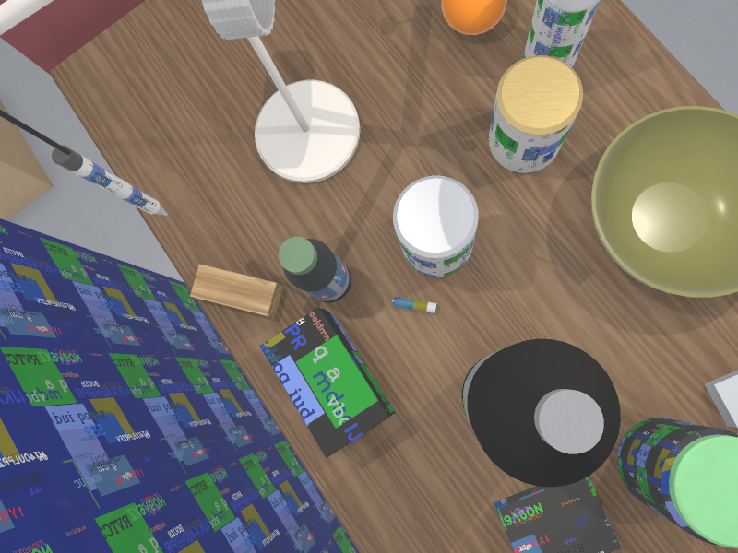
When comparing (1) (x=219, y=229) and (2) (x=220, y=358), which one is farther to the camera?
(2) (x=220, y=358)

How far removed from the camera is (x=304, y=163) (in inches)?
25.24

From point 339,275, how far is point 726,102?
1.37 meters

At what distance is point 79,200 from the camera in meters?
1.67

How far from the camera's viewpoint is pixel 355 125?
64.1cm

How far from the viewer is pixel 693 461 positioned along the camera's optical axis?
0.43 meters

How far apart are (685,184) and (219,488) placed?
79.7 cm

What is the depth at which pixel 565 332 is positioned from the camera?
593 mm

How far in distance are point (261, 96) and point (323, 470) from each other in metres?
0.41

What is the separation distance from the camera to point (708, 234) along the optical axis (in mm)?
585

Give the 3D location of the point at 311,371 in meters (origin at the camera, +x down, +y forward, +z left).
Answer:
(0.087, 0.544, 0.052)

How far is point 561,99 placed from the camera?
51.8cm

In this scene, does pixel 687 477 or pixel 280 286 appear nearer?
pixel 687 477

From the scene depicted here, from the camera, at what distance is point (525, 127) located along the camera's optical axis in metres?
0.52

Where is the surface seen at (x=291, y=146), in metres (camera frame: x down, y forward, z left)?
(-0.141, 0.646, 0.083)

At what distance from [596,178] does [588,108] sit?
0.390 ft

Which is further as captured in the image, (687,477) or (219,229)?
(219,229)
